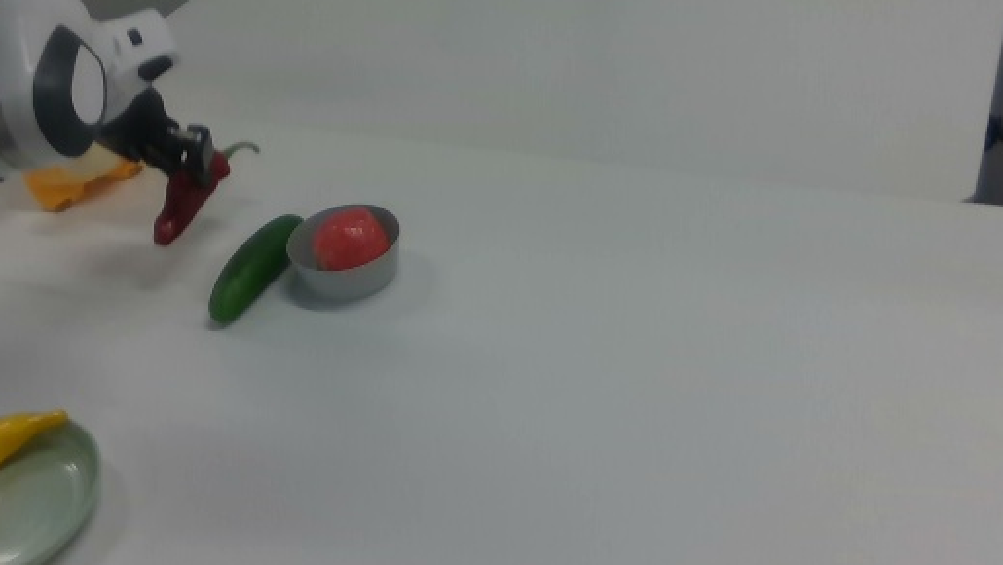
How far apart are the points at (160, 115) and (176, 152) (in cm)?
6.5
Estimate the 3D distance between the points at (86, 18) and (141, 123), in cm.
13.1
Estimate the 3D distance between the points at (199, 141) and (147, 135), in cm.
5.3
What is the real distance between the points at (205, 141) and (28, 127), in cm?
25.4
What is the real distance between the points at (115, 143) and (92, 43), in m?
0.127
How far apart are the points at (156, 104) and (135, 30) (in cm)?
8.1
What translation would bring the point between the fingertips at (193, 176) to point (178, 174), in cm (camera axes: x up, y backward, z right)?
0.2, -0.4, -1.8
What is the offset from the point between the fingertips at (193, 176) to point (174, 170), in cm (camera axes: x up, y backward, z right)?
0.6, 0.3, -2.1
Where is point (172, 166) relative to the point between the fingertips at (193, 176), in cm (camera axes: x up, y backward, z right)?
1.0, 0.7, -2.2
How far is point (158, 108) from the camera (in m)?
1.162
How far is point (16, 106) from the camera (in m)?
0.958
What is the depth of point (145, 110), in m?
1.142
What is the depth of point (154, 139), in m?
1.186
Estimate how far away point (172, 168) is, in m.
1.281
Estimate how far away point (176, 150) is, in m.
1.221
